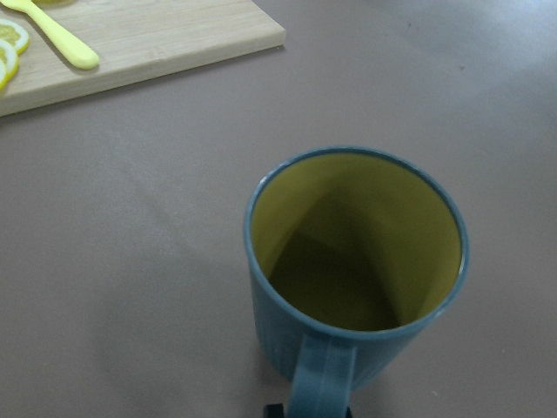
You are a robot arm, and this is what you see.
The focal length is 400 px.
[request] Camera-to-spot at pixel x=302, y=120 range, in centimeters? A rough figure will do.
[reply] 37
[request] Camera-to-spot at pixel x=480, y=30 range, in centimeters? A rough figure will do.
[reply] 56
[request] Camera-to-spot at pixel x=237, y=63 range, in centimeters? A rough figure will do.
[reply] 40
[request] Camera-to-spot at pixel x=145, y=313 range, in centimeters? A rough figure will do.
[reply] 23
